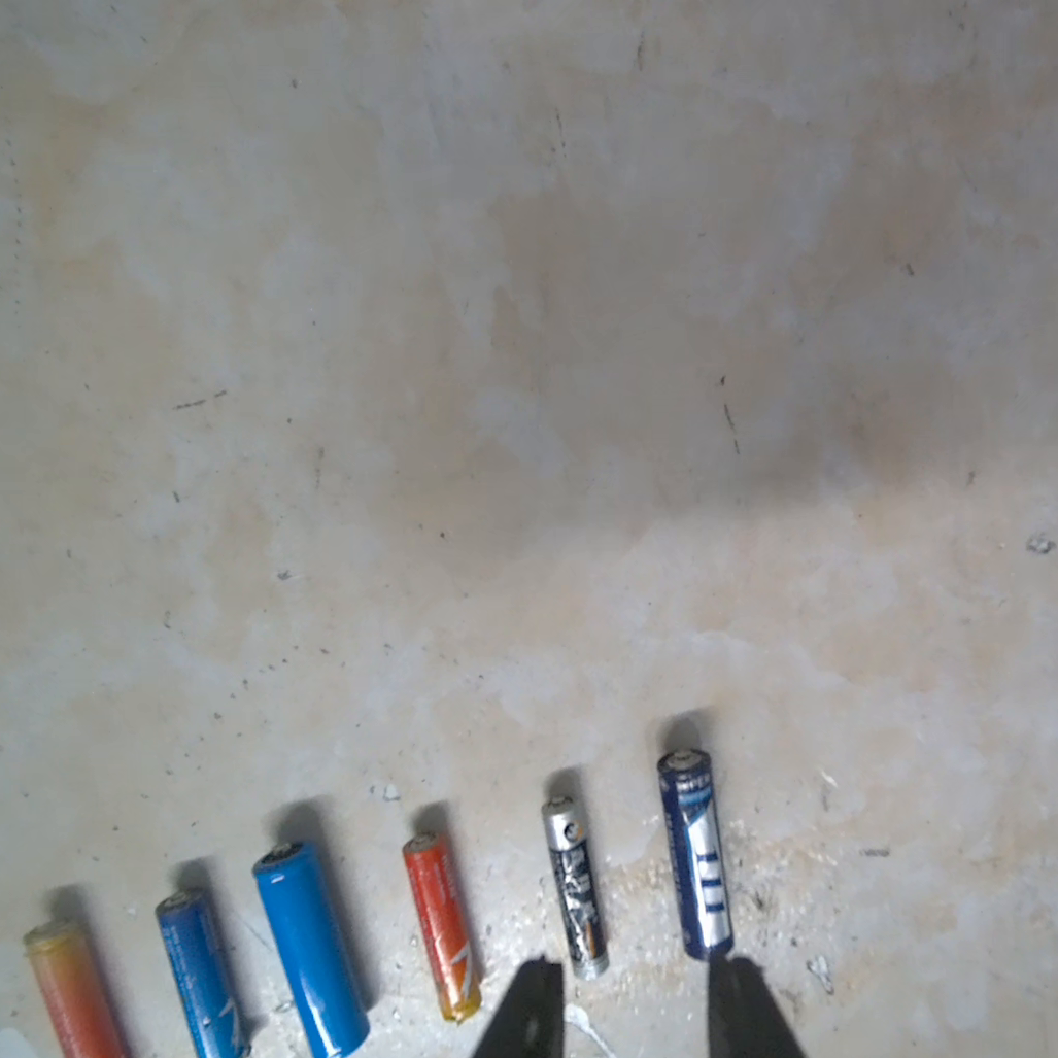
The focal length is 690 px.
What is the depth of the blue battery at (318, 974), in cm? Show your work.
Physical span ≈ 5.1 cm
Edge pixels: (280, 846), (343, 1056)
Apparent span = sqrt((343 - 280)^2 + (1056 - 846)^2) = 219 px
Distance = focal length * physical span / apparent span = 690 * 5.1 / 219 = 16.1 cm
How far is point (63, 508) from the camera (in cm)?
16.1
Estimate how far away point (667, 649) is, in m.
0.176
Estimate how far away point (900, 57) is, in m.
0.164
